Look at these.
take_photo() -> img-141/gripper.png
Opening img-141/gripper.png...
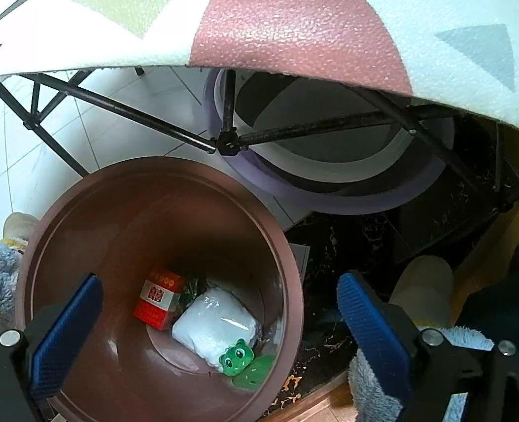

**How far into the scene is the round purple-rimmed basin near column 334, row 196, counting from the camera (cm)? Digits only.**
41.0

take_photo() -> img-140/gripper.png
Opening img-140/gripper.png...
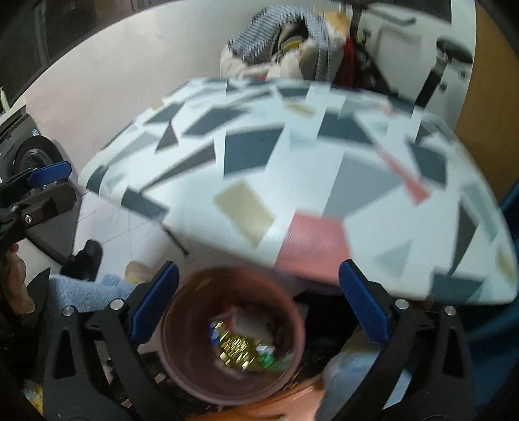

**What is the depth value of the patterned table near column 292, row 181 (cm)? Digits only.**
26.3

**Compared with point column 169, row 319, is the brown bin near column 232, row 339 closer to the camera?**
no

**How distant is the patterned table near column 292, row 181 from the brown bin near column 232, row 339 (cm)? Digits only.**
37.3

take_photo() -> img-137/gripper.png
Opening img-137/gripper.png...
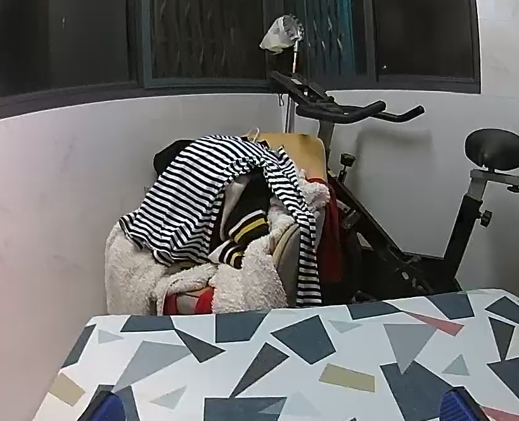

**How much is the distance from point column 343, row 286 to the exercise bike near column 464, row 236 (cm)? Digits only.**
46.4

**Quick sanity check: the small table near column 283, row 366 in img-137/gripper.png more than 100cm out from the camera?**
no

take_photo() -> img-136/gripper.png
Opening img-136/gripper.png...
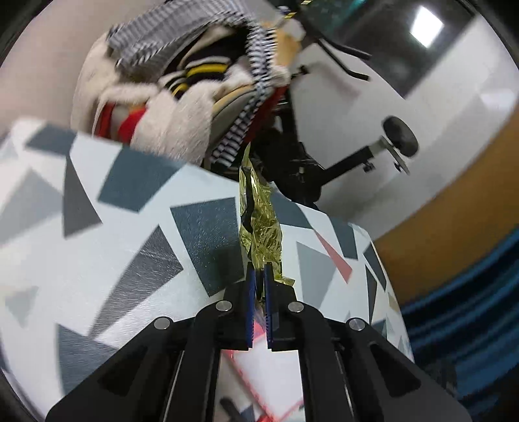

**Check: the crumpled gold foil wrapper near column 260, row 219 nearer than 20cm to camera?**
yes

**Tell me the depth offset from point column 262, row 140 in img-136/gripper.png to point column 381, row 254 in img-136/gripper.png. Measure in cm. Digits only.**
-36.3

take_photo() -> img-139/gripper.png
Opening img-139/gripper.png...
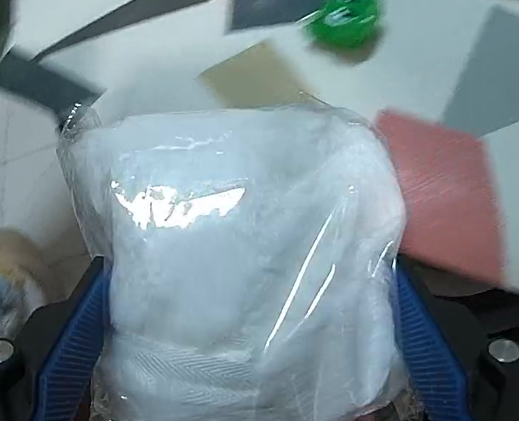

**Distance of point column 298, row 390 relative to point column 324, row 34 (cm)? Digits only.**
20.0

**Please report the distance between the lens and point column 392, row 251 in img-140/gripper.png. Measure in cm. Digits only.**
18.4

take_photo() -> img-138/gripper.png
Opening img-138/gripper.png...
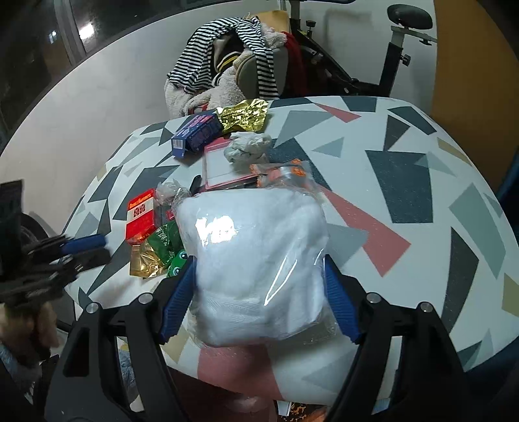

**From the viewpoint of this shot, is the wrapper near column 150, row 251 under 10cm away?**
no

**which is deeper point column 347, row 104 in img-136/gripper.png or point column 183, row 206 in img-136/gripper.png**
point column 347, row 104 in img-136/gripper.png

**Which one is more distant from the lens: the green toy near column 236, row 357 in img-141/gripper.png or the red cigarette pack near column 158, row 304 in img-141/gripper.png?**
red cigarette pack

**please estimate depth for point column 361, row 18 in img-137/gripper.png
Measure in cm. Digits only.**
162.4

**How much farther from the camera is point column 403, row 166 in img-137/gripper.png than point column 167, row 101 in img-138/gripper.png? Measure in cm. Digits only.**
63.7

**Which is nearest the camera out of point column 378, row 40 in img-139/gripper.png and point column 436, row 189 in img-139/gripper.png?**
point column 436, row 189 in img-139/gripper.png

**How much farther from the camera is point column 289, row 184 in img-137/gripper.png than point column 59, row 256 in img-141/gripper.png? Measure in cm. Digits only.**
81.7

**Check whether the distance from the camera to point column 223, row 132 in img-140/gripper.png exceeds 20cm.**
yes

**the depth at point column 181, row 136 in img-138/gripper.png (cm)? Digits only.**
35.0

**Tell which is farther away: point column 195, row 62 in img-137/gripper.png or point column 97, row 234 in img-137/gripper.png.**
point column 195, row 62 in img-137/gripper.png

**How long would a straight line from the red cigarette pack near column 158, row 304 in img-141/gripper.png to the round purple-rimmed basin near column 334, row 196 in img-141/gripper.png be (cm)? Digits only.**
29.7

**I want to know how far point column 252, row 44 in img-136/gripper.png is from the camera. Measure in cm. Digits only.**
36.8

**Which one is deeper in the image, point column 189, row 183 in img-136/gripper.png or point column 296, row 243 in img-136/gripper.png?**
point column 296, row 243 in img-136/gripper.png

